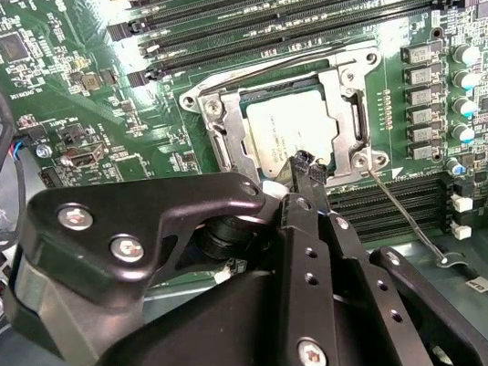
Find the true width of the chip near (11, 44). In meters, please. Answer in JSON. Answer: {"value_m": 0.012}
